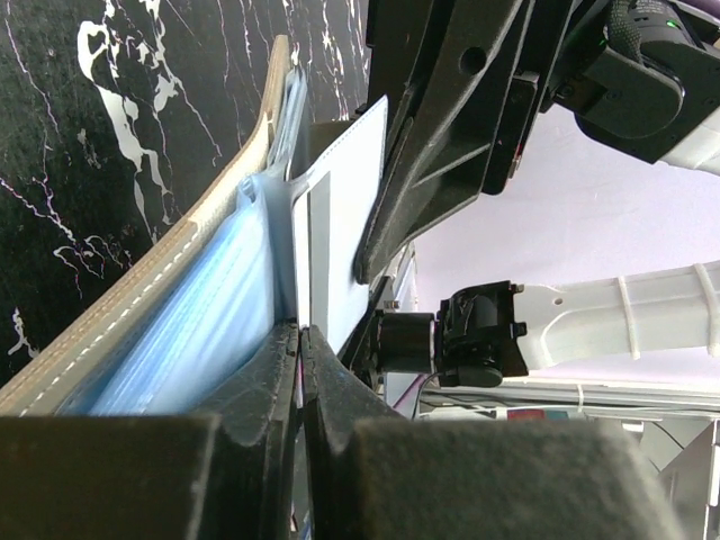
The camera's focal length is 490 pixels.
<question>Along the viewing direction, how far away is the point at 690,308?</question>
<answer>39.1 cm from the camera.</answer>
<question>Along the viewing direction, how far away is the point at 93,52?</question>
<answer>15.6 cm from the camera.</answer>
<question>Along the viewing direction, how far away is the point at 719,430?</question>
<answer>73.2 cm from the camera.</answer>
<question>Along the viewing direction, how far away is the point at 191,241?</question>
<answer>10.3 cm from the camera.</answer>
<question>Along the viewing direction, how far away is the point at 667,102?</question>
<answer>24.1 cm from the camera.</answer>
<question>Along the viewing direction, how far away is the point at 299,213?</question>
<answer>11.4 cm from the camera.</answer>
